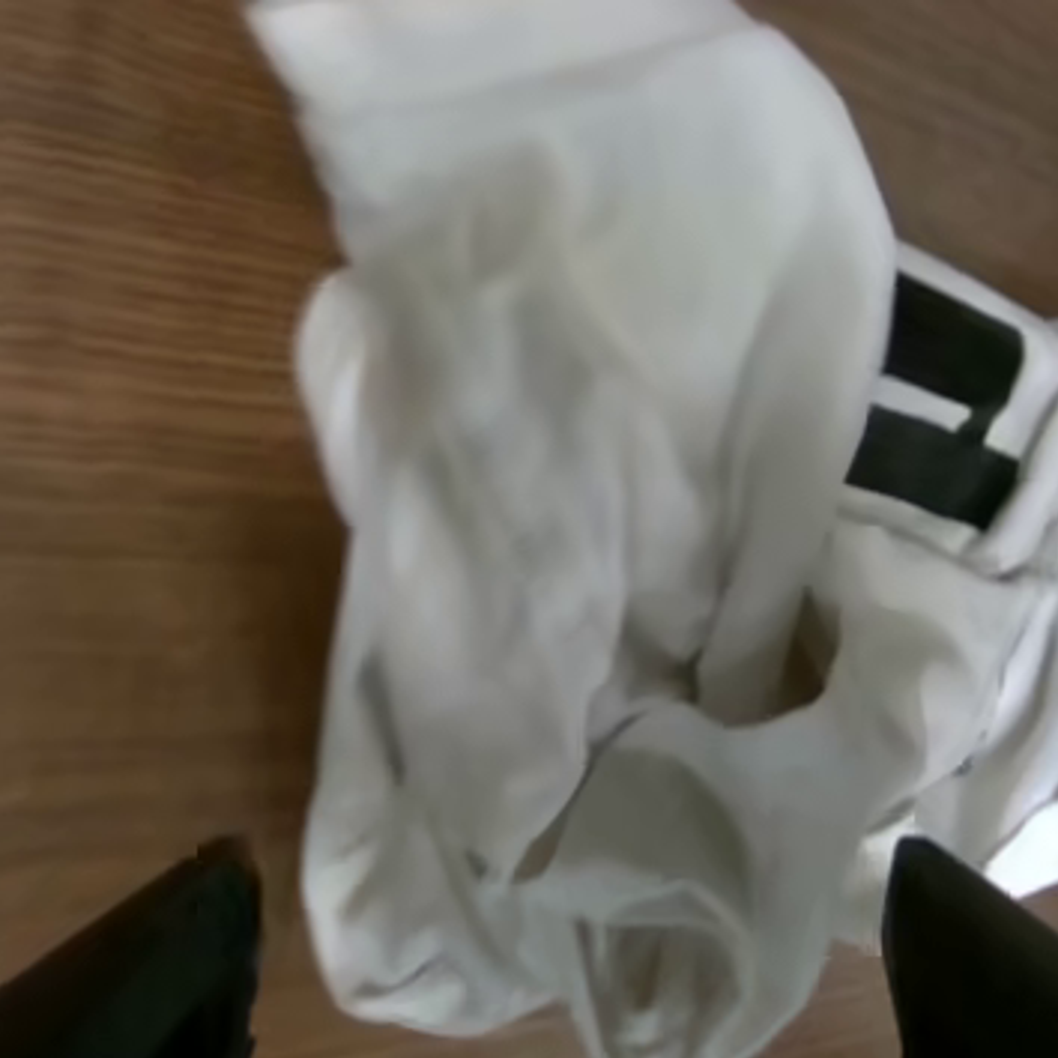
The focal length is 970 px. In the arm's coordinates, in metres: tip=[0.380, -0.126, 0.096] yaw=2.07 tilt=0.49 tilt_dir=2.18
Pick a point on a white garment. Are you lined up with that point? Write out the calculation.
White garment: pixel (590, 348)
Where the gripper would land: (304, 515)
Offset right in the image ≈ 0.051 m
Offset up in the image ≈ 0.030 m
Image right, in the arm's axes = (cos(yaw), sin(yaw)) = (cos(2.07), sin(2.07)) = (-0.479, 0.878)
Image up, in the arm's axes = (-sin(yaw), cos(yaw)) = (-0.878, -0.479)
Move = offset right × image right + offset up × image up = 0.051 × (-0.479, 0.878) + 0.030 × (-0.878, -0.479) = (-0.051, 0.030) m
New position = tip + move = (0.380, -0.126) + (-0.051, 0.030) = (0.329, -0.096) m
Length of the move = √((-0.051)² + 0.030²) = 0.059 m
Lined up (within 0.02 m)? 0.059 ≥ 0.02, so no
